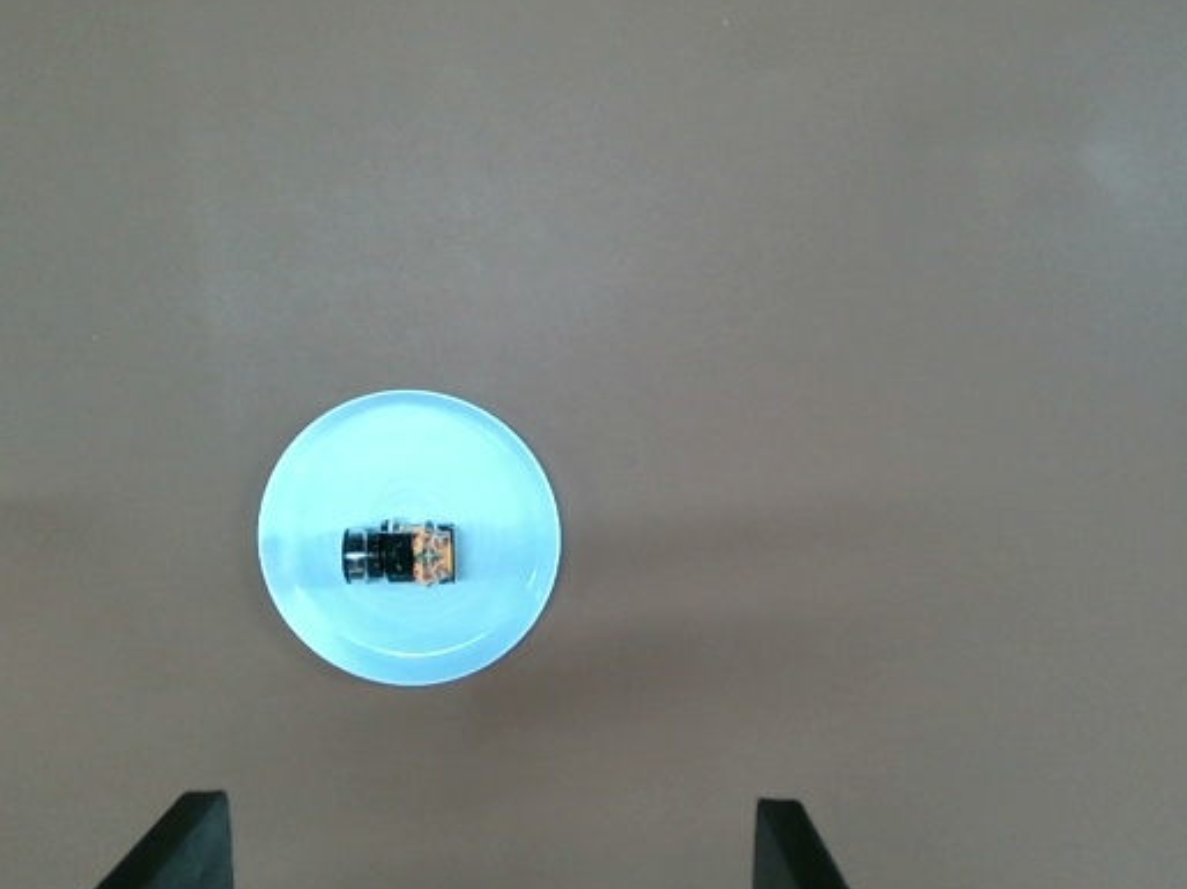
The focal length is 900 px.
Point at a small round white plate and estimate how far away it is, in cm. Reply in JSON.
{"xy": [393, 456], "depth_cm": 55.4}
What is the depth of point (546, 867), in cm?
59.9
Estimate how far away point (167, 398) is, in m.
0.546
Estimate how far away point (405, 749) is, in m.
0.583
